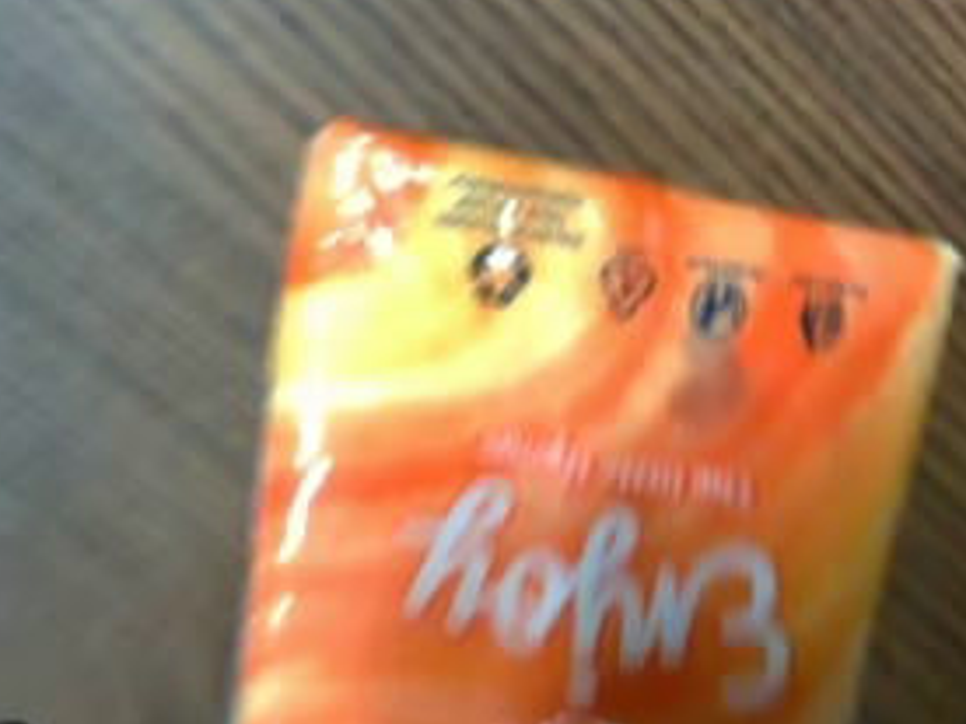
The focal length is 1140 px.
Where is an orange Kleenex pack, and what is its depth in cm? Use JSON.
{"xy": [600, 362], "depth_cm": 8.8}
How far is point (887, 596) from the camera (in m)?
0.122
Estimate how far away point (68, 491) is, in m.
0.115
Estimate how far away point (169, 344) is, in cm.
11.3
